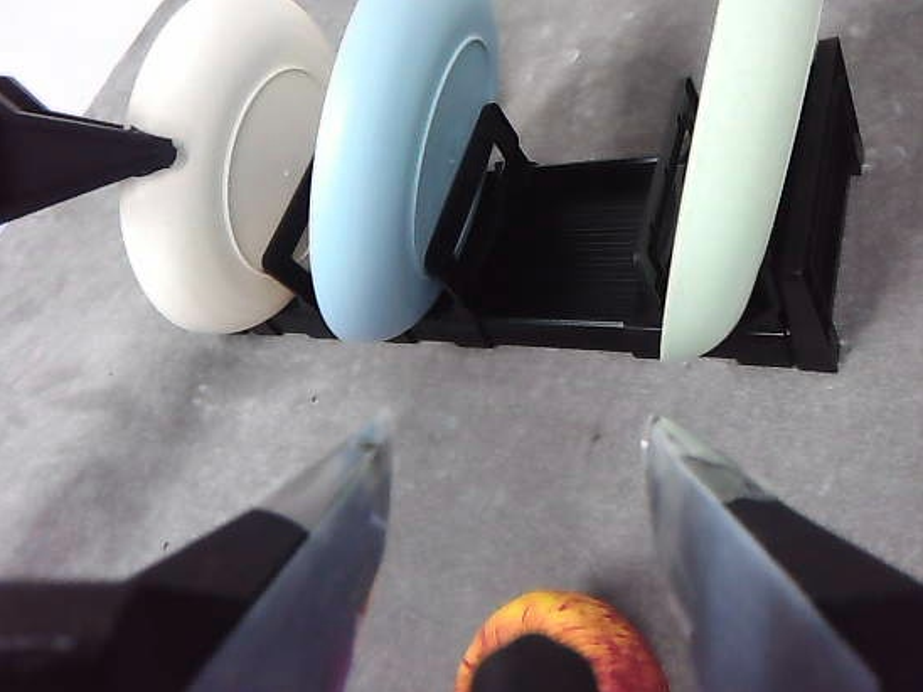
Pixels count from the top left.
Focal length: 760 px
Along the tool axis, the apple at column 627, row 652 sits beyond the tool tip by 8 cm.
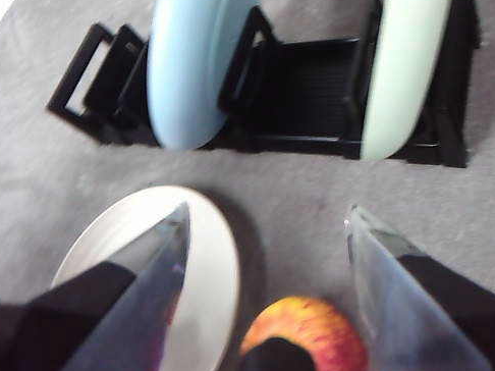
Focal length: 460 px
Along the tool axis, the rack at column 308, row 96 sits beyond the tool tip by 29 cm.
